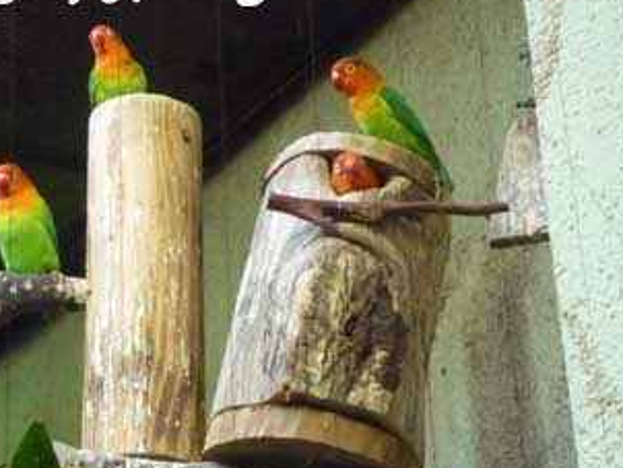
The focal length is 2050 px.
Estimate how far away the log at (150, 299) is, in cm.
173.0
